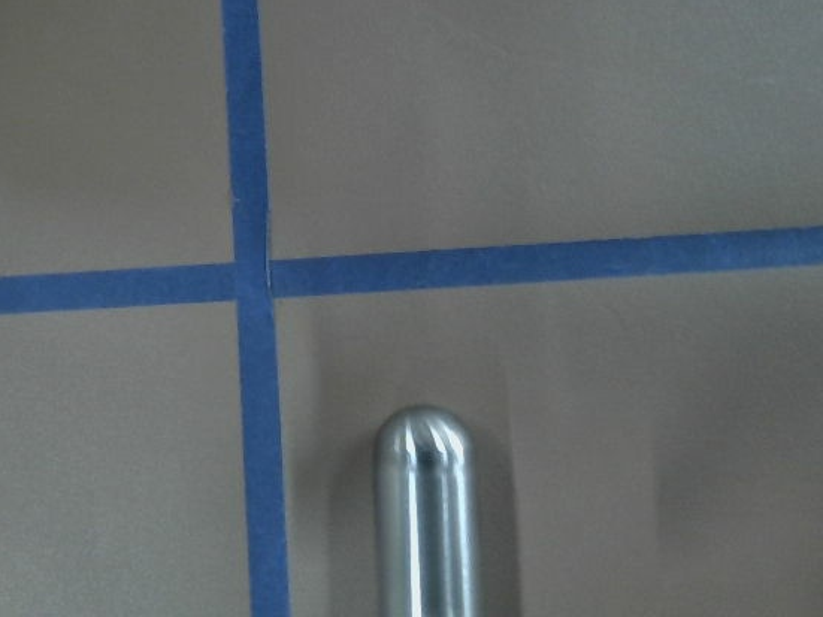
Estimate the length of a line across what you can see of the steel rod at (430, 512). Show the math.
Physical size ≈ 2.5 cm
Edge pixels: (377, 515), (475, 510)
Apparent size = √((475 − 377)² + (515 − 510)²) = 98 px
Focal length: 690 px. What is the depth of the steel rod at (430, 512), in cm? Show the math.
Distance from the camera = focal length × physical size ÷ apparent size = 690 × 2.5 ÷ 98 = 17.6 cm
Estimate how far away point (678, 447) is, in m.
0.175
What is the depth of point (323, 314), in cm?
18.0
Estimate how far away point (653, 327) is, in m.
0.177
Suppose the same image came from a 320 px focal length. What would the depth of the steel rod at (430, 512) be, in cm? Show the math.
Distance from the camera = focal length × physical size ÷ apparent size = 320 × 2.5 ÷ 98 = 8.2 cm
